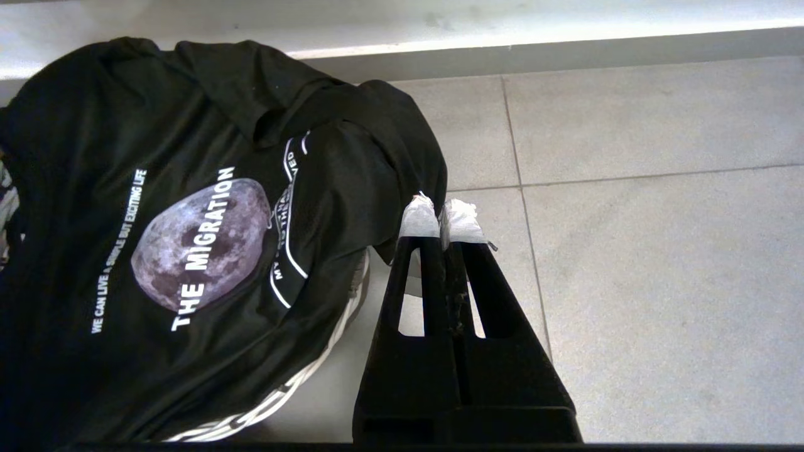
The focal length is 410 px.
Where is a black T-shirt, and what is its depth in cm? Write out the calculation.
Position in the image: (189, 207)
Edges: (222, 44), (222, 415)
Size in the image = 415 - 44 = 371 px
Physical size ≈ 31.2 cm
Distance = focal length * physical size / size in the image = 410 * 31.2 / 371 = 34.5 cm
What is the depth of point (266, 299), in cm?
29.5
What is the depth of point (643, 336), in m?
0.615
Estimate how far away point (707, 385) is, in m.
0.592
